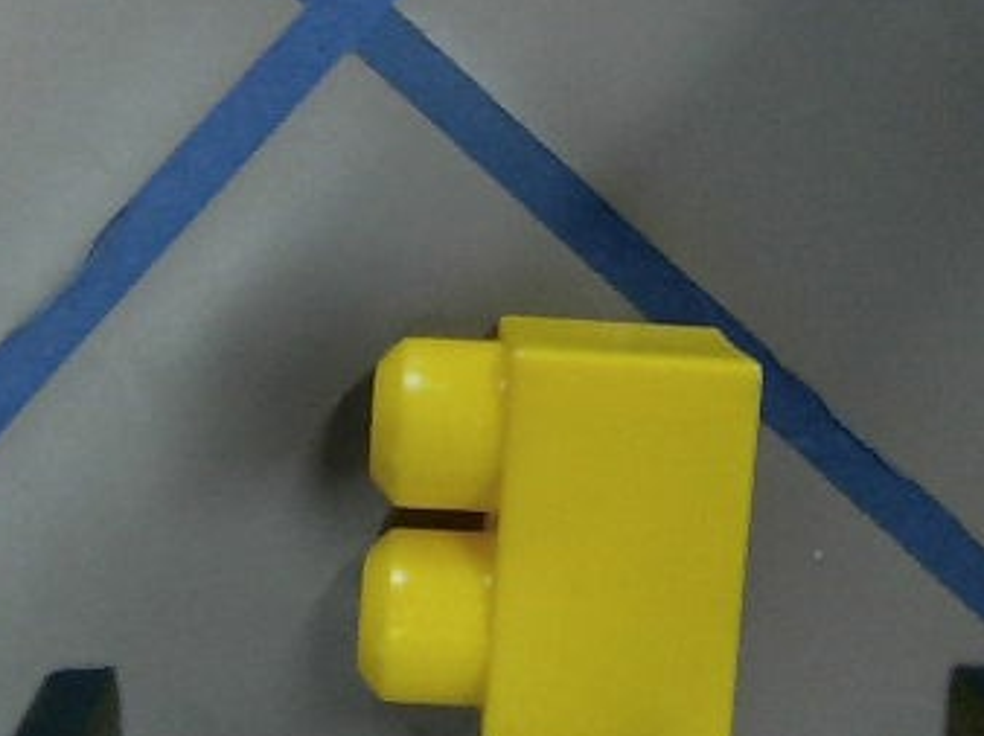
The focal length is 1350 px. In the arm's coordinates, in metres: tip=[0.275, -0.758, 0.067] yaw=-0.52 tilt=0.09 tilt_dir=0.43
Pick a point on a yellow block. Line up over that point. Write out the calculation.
Yellow block: at (583, 618)
Where the gripper would land: (516, 599)
Gap right in the image ≈ 0.010 m
Gap up in the image ≈ -0.003 m
Image right, in the arm's axes = (cos(yaw), sin(yaw)) = (cos(-0.52), sin(-0.52)) = (0.868, -0.497)
Image up, in the arm's axes = (-sin(yaw), cos(yaw)) = (0.497, 0.868)
Move = gap right × image right + gap up × image up = 0.010 × (0.868, -0.497) + (-0.003) × (0.497, 0.868) = (0.007, -0.008) m
New position = tip + move = (0.275, -0.758) + (0.007, -0.008) = (0.282, -0.766) m
Length of the move = √(0.007² + (-0.008)²) = 0.011 m
Lined up already (within 0.02 m)? 0.011 < 0.02, so yes
